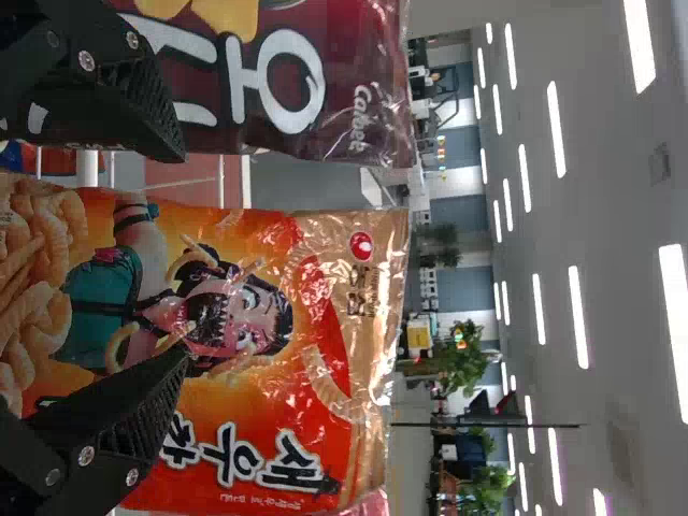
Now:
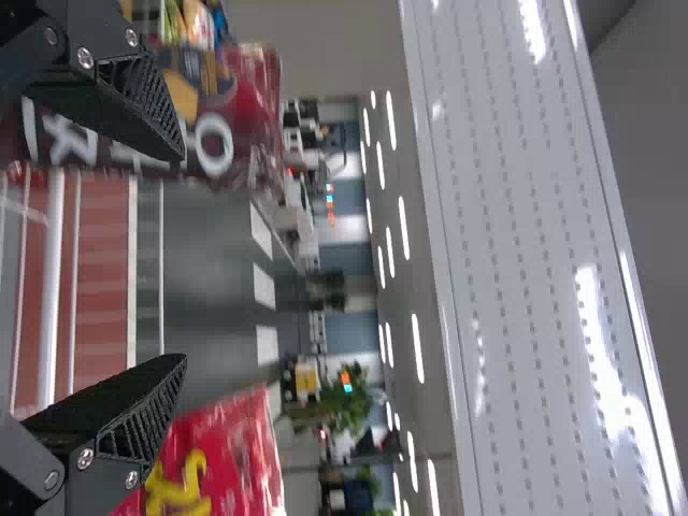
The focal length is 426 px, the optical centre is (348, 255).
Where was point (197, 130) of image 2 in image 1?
[259, 59]
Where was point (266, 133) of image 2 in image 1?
[380, 55]
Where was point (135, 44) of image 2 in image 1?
on the gripper
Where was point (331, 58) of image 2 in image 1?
out of view
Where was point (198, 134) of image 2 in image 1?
[261, 66]
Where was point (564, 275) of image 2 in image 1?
out of view
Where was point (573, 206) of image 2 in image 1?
out of view
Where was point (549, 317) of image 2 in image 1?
out of view
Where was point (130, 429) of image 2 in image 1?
on the gripper
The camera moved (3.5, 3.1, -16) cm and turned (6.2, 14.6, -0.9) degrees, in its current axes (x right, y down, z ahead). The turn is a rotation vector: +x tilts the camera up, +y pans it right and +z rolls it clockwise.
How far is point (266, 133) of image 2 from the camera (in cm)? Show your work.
Match in image 1: (380, 55)
Lens distortion: small
Without the rotation = (380, 55) rotated by (-6.2, -14.6, 0.9) degrees = (274, 107)
Disparity in y = 107 - 133 = -26 px
Pixels from centre = 107 - 255 = -148 px
Depth = (focal length * move down - pixels from centre * move ahead) / disparity = (426 * 3.1 - (-148) * (-16)) / (-26) = (1320.6 - 2368) / (-26) = -1047.4 / (-26) = 40.3 cm
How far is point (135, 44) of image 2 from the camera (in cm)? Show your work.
Match in image 1: it moves with the camera, so can't triangulate
Estimated depth ≈ 11.7 cm
